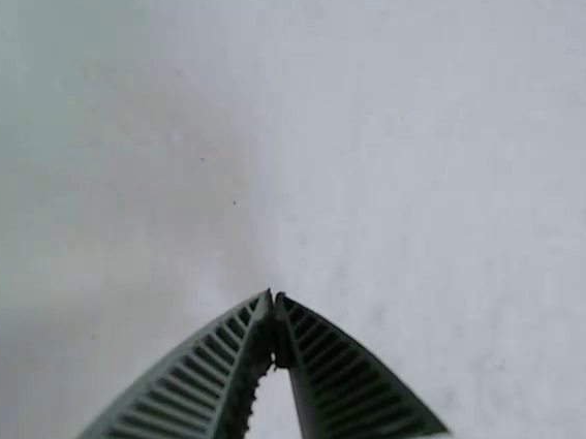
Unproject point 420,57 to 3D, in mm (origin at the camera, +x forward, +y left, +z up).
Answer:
(159, -43, 55)

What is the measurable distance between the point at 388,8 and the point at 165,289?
11.9 cm

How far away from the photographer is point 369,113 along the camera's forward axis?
0.157 metres

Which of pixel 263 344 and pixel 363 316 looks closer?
pixel 263 344

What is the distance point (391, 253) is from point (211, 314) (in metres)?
0.062

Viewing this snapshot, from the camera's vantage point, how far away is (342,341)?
0.337 feet

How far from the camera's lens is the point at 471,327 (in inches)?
6.08

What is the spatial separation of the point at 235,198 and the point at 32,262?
67 millimetres

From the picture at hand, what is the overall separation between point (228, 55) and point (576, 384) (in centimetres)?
16.0

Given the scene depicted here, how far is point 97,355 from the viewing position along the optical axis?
0.149 metres

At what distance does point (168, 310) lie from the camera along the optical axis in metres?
0.150

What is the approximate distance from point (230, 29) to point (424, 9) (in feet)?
0.216

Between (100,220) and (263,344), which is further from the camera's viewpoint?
(100,220)

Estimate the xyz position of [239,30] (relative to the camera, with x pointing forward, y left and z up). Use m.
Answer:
(0.157, 0.018, 0.063)

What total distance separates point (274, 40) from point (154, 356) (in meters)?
0.111

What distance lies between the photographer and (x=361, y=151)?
156mm

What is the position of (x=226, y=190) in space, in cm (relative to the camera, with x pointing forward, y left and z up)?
(15.3, 2.2, 0.9)

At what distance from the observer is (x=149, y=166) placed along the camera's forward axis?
0.153m

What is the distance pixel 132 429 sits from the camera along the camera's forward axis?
80 mm

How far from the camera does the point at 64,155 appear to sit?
152 millimetres

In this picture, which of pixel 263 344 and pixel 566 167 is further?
pixel 566 167
